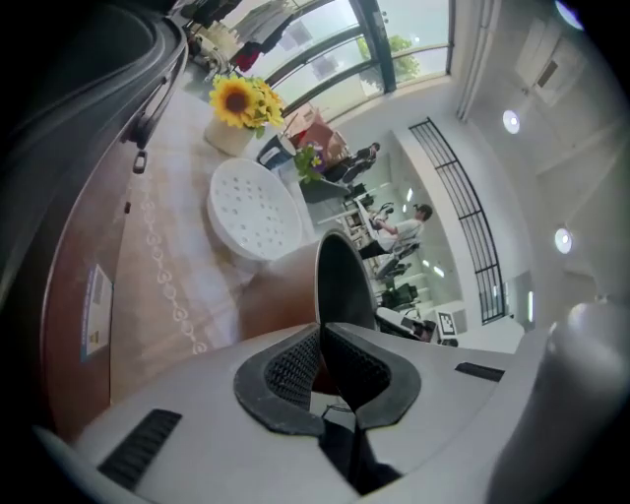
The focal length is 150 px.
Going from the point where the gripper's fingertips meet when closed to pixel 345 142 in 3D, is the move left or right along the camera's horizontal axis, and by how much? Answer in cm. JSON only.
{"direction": "right", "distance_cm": 47.5}

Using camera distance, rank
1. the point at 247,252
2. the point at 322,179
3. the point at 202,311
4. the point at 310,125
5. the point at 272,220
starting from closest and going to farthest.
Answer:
the point at 202,311
the point at 247,252
the point at 272,220
the point at 322,179
the point at 310,125

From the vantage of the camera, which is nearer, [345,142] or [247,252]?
[247,252]

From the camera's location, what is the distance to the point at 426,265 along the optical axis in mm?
4800

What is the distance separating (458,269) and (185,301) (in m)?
4.761

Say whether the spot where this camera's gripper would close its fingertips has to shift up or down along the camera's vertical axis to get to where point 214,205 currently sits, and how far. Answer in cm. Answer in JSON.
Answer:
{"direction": "up", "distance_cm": 12.0}

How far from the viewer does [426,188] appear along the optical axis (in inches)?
130.95

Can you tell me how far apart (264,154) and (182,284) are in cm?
35.7

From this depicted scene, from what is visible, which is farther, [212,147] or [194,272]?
[212,147]

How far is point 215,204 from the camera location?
0.185 m

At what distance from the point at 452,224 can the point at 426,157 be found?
1.999m

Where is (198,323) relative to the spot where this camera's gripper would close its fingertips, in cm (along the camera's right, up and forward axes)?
(-16.7, -4.0, 4.1)

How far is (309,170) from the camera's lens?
1.339 feet

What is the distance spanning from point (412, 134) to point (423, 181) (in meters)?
1.562

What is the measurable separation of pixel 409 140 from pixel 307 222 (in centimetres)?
497.6

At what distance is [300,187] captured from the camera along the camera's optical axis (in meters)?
0.934

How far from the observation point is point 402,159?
13.171 feet

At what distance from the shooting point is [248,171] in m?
0.299

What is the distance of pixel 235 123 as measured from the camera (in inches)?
7.80

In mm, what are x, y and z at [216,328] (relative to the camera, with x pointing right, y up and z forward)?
(-144, -106, 168)

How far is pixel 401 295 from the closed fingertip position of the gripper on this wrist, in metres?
3.617

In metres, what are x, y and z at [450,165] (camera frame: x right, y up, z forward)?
(3.558, 2.356, 2.991)

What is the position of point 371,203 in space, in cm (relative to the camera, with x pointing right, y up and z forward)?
(212.7, 201.8, 591.2)

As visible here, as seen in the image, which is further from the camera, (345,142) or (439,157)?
(439,157)

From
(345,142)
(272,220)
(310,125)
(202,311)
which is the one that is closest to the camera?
(202,311)

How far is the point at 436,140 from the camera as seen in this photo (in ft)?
10.010

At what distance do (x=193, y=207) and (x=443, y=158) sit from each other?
17.212 feet
